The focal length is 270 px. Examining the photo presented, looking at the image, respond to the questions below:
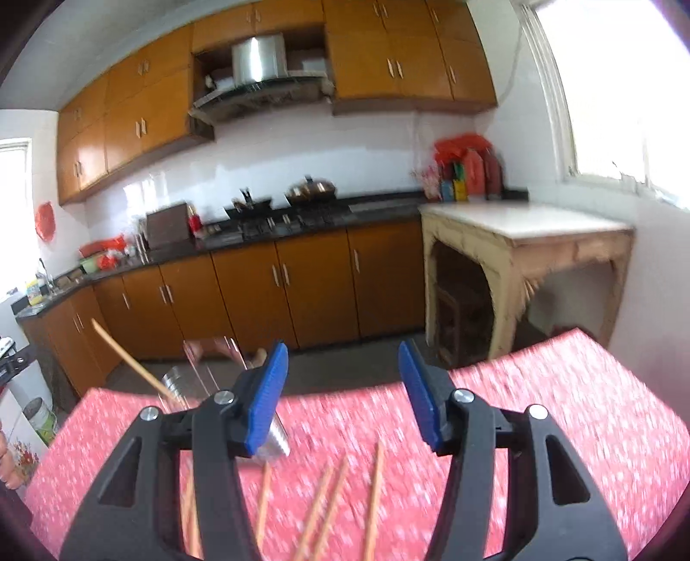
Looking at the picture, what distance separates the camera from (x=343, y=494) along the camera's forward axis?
24.2 cm

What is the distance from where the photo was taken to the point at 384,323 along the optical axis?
4.970 ft

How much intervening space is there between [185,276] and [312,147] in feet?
3.820

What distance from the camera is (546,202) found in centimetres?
114.4

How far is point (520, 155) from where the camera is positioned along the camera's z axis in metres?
1.253

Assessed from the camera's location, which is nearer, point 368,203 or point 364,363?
point 364,363

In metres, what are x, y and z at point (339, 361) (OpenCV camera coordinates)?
(-0.028, 0.447, 1.435)

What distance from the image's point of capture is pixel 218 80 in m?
1.369

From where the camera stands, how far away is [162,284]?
130.3 cm

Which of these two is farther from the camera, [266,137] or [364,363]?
[266,137]

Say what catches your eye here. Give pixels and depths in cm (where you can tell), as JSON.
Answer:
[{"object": "red floral tablecloth", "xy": [541, 397], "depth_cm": 31.0}, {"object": "holder", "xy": [181, 384]}]

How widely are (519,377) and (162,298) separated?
1.705 m

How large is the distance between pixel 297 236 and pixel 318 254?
0.141 m

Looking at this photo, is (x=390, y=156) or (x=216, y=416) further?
(x=390, y=156)

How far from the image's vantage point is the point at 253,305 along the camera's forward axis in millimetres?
1402

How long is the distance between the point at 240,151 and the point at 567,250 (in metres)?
1.910

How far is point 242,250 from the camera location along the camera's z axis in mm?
1290

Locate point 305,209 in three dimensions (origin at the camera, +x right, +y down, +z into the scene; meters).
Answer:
(-0.229, -0.420, 1.507)
